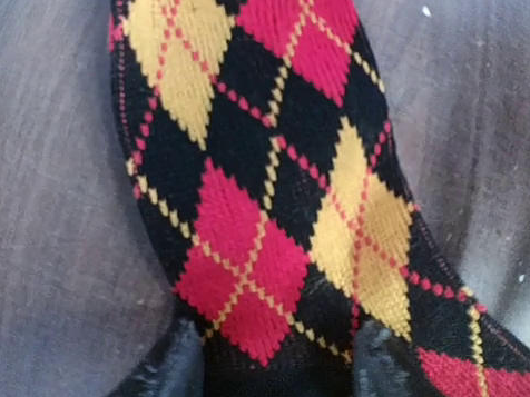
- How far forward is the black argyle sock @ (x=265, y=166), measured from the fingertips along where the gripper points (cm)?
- The along-axis distance from the fingertips to the black argyle sock @ (x=265, y=166) works out to 2.1cm.
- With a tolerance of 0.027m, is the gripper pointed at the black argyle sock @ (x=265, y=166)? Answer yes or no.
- No
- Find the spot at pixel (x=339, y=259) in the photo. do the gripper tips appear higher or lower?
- In the photo, the gripper tips appear lower than the spot at pixel (x=339, y=259).
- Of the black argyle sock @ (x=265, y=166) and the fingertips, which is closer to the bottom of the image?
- The fingertips are closer to the bottom edge than the black argyle sock @ (x=265, y=166).
